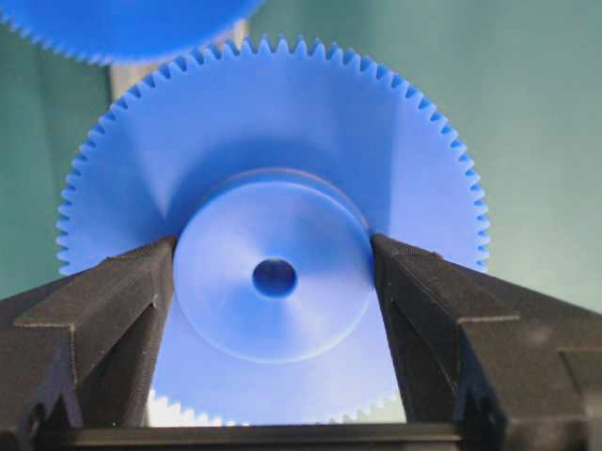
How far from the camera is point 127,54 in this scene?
0.258 m

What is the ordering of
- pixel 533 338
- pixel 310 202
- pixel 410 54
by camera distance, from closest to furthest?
pixel 533 338
pixel 310 202
pixel 410 54

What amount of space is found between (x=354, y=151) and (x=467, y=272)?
0.155 feet

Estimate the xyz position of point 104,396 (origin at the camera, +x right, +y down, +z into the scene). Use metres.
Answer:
(-0.039, 0.037, 0.127)

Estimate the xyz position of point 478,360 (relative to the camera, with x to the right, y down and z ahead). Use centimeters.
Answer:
(2.8, 2.1, 8.9)

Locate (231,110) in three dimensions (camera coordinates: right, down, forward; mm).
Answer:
(-15, -28, 153)

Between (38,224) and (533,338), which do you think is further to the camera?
(38,224)

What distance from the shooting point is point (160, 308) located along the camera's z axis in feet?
0.487

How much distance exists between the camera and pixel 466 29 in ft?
0.996

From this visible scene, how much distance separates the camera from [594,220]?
0.337 meters

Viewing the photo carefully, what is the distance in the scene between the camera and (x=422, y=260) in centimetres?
13.2

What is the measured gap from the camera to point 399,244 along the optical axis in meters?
0.147

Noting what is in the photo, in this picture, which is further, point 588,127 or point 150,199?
point 588,127

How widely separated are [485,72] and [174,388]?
22.7 cm

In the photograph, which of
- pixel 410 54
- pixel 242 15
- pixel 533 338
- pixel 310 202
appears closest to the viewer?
pixel 533 338

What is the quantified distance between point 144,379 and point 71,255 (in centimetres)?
5.4

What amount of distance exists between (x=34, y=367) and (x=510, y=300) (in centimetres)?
7.9

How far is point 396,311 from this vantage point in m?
0.141

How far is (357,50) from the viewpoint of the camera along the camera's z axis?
1.007 feet

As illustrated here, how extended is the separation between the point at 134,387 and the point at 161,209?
5.1 centimetres

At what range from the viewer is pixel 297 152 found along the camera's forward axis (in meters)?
0.156

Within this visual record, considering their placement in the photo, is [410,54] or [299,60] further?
[410,54]

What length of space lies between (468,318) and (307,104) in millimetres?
75
